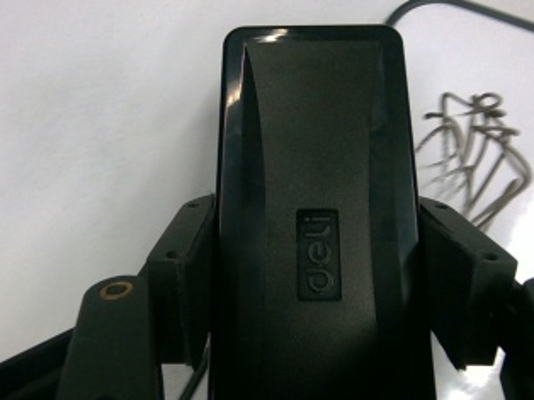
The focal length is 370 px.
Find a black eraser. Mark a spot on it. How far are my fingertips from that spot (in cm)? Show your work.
Where the fingertips would meet: at (312, 223), depth: about 11.4 cm
Black eraser: at (315, 206), depth: about 7.9 cm
Ahead = object depth - fingertip depth = 7.9 - 11.4 = -3.5 cm
Right of the fingertips: about -0.2 cm
Down from the fingertips: about -0.6 cm
Straight-line distance = sqrt(ahead^2 + right^2 + down^2) = sqrt((-3.5)^2 + (-0.2)^2 + (-0.6)^2) = 3.6 cm
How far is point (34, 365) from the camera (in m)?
0.057
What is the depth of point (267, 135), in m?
0.083
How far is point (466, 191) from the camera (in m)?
0.116
